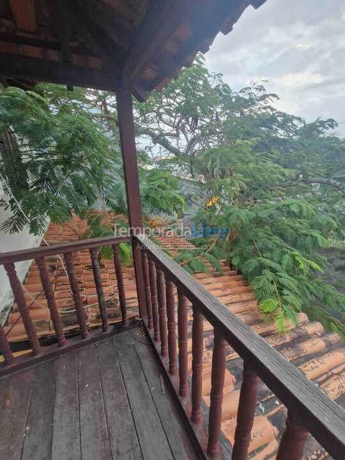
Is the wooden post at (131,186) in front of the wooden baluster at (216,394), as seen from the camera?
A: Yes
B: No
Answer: B
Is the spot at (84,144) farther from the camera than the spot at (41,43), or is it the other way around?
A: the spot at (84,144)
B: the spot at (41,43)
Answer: A
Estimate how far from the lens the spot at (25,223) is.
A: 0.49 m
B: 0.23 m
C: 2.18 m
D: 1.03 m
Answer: C
